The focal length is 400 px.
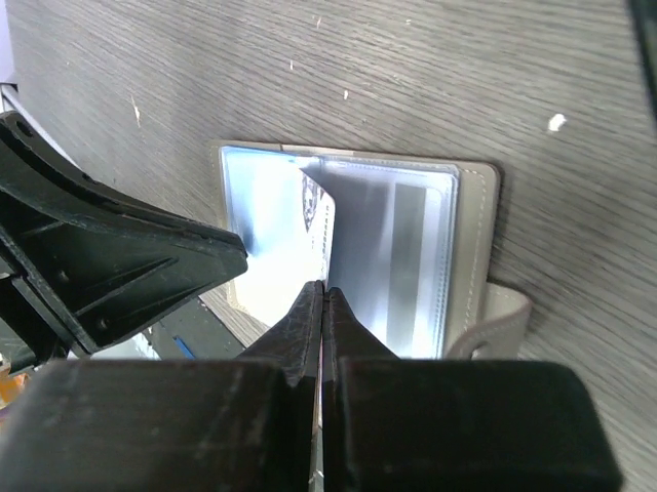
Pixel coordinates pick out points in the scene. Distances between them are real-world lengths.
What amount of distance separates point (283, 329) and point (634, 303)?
0.10 meters

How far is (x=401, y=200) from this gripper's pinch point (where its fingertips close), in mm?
46

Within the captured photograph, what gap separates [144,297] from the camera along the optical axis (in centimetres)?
18.8

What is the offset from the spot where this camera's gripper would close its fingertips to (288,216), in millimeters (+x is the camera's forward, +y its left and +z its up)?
(43, 17, 32)

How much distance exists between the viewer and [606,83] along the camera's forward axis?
0.344ft

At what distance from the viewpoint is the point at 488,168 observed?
0.13 metres

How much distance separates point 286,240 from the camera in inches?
7.76

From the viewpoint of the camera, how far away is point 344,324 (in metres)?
0.10

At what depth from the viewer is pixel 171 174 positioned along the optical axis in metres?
0.28

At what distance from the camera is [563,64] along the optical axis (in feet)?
0.36

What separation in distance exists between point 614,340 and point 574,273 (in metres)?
0.02

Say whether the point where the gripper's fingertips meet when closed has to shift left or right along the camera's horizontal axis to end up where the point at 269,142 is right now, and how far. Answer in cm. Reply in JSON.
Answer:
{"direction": "left", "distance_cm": 2.7}

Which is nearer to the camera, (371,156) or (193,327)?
(371,156)

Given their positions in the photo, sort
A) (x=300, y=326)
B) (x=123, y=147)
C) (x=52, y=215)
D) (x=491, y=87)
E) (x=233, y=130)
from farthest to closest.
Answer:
(x=123, y=147) → (x=233, y=130) → (x=52, y=215) → (x=491, y=87) → (x=300, y=326)

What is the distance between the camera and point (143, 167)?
0.992ft

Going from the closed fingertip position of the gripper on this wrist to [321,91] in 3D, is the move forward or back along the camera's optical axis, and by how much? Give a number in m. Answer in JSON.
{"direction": "forward", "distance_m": 0.021}

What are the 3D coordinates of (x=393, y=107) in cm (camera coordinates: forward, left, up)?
(14.9, -2.4, 5.1)

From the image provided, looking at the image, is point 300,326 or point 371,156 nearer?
point 300,326

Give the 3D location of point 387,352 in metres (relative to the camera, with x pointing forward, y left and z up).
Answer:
(0.086, -0.012, -0.023)

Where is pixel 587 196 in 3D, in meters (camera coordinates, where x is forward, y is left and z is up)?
(0.114, -0.073, 0.014)

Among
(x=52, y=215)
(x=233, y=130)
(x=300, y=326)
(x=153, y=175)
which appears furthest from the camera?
(x=153, y=175)

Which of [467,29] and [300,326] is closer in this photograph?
[300,326]

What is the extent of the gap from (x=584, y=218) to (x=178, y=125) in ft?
0.76

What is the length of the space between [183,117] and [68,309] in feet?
0.45

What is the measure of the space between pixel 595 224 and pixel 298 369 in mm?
96

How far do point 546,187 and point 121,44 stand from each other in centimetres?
29.6

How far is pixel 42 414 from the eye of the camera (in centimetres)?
3.2
